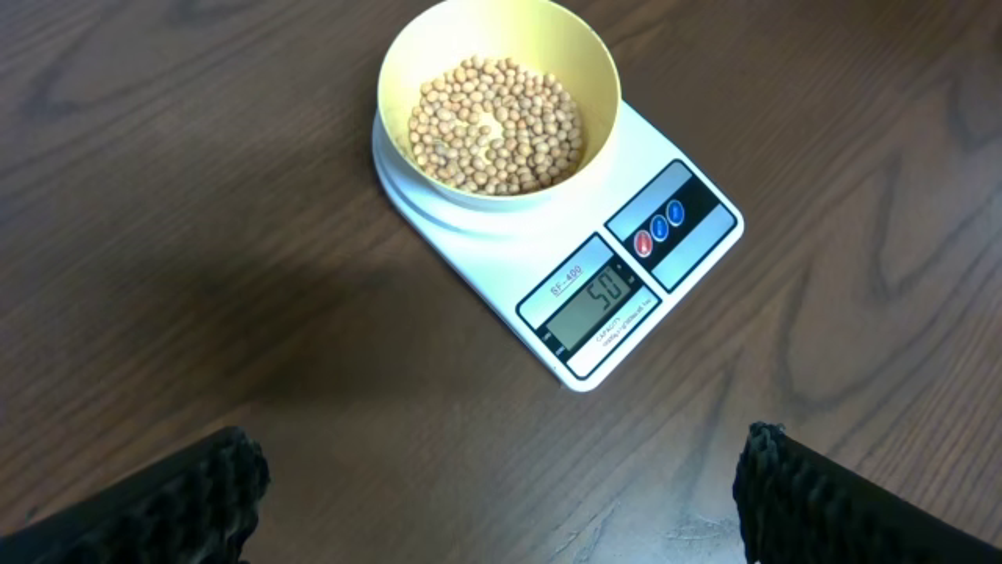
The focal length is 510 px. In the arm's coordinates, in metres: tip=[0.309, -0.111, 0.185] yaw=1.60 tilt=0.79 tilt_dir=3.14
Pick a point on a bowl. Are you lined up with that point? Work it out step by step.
Bowl: pixel (526, 30)
Going straight down, the gripper lands at: (491, 460)
Offset right in the picture ~ 0.017 m
Offset up in the picture ~ 0.232 m
Picture right, in the arm's axes = (cos(yaw), sin(yaw)) = (cos(1.60), sin(1.60)) = (-0.029, 1.000)
Picture up, in the arm's axes = (-sin(yaw), cos(yaw)) = (-1.000, -0.029)
Move = offset right * picture right + offset up * picture up = 0.017 * (-0.029, 1.000) + 0.232 * (-1.000, -0.029) = (-0.232, 0.010) m
Goal = tip + move = (0.309, -0.111) + (-0.232, 0.010) = (0.077, -0.101) m
Distance to move = sqrt((-0.232)**2 + 0.010**2) = 0.232 m
Lined up (within 0.02 m)? 0.232 >= 0.02, so no
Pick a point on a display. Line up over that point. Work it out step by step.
Display: pixel (600, 296)
Going straight down, the gripper lands at: (491, 460)
Offset right in the picture ~ 0.060 m
Offset up in the picture ~ 0.087 m
Picture right, in the arm's axes = (cos(yaw), sin(yaw)) = (cos(1.60), sin(1.60)) = (-0.029, 1.000)
Picture up, in the arm's axes = (-sin(yaw), cos(yaw)) = (-1.000, -0.029)
Move = offset right * picture right + offset up * picture up = 0.060 * (-0.029, 1.000) + 0.087 * (-1.000, -0.029) = (-0.089, 0.057) m
Goal = tip + move = (0.309, -0.111) + (-0.089, 0.057) = (0.220, -0.054) m
Distance to move = sqrt((-0.089)**2 + 0.057**2) = 0.106 m
Lined up before moving (within 0.02 m)? 0.106 >= 0.02, so no
